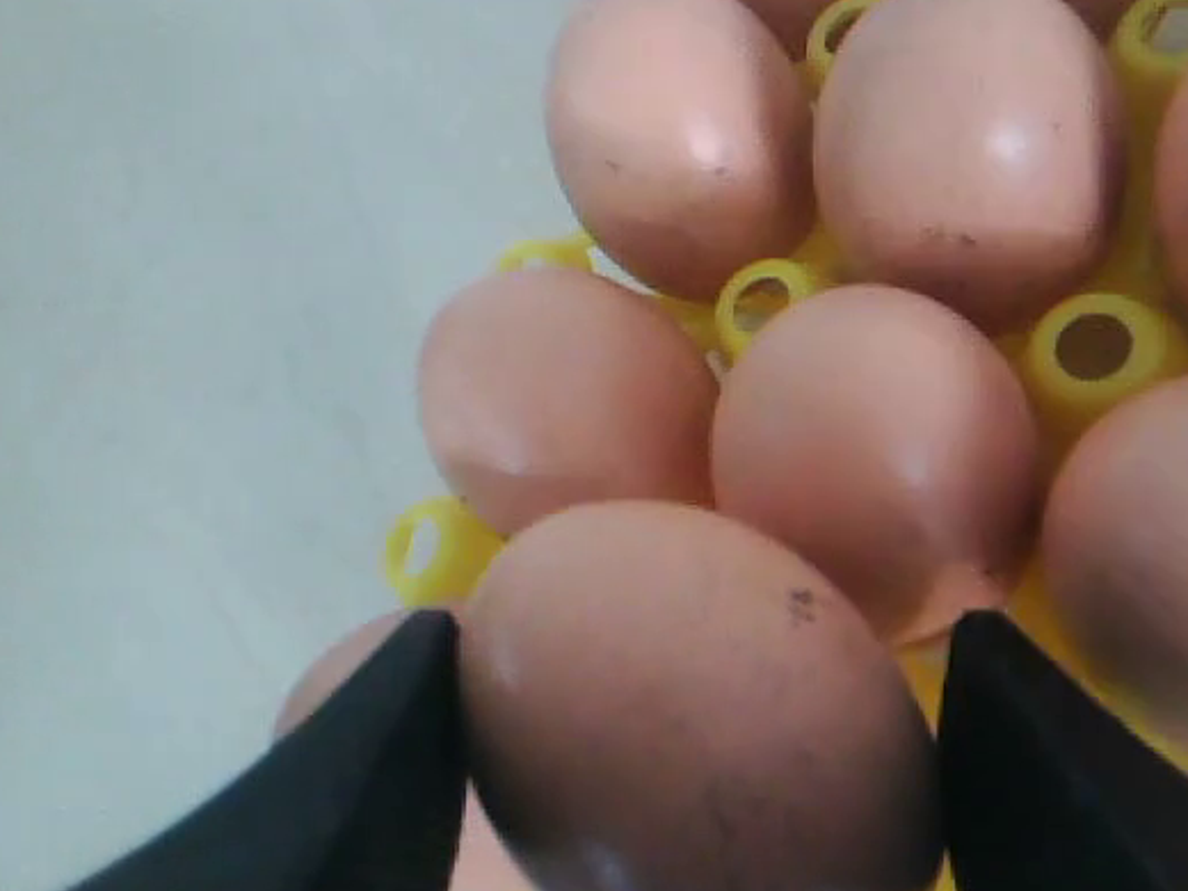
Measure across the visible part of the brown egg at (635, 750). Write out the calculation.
Physical size ≈ 4.3 cm
Edge pixels: (473, 759), (929, 734)
Size in the image = sqrt((929 - 473)^2 + (759 - 734)^2) = 457 px
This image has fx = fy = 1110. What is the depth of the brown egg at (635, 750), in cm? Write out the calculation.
Distance from the camera = focal length * physical size / size in the image = 1110 * 4.3 / 457 = 10.4 cm
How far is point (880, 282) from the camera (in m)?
0.152
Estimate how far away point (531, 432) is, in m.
0.160
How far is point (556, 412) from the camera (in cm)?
16.0
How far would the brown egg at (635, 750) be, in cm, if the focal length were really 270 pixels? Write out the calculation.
Distance from the camera = focal length * physical size / size in the image = 270 * 4.3 / 457 = 2.5 cm
